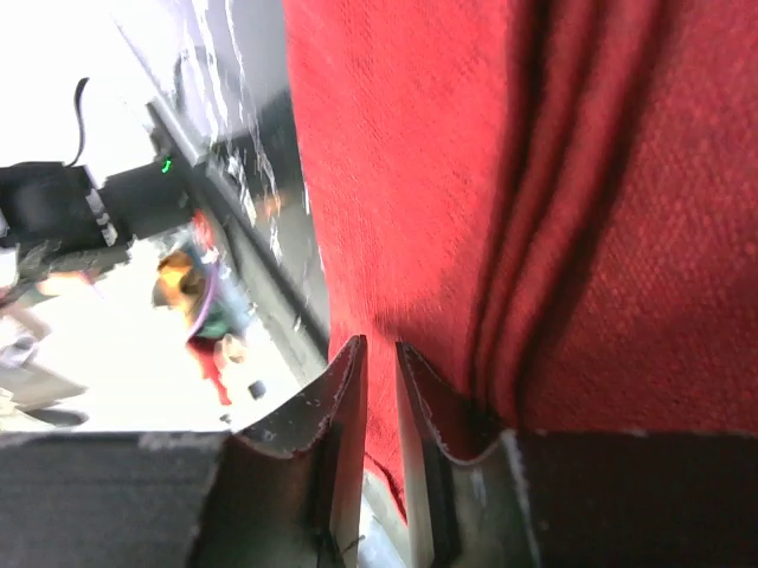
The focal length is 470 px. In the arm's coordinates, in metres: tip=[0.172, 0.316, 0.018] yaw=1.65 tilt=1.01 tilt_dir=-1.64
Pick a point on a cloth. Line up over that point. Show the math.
Cloth: pixel (530, 170)
Spot straight below the gripper: (380, 348)
Error right in the image ≈ 0.036 m
Error up in the image ≈ 0.077 m
Image right, in the arm's axes = (cos(yaw), sin(yaw)) = (cos(1.65), sin(1.65)) = (-0.079, 0.997)
Image up, in the arm's axes = (-sin(yaw), cos(yaw)) = (-0.997, -0.079)
Move = error right × image right + error up × image up = 0.036 × (-0.079, 0.997) + 0.077 × (-0.997, -0.079) = (-0.080, 0.030) m
New position = tip + move = (0.172, 0.316) + (-0.080, 0.030) = (0.092, 0.346) m
Distance to move = √((-0.080)² + 0.030²) = 0.085 m
Lined up before moving (within 0.02 m)? 0.085 ≥ 0.02, so no
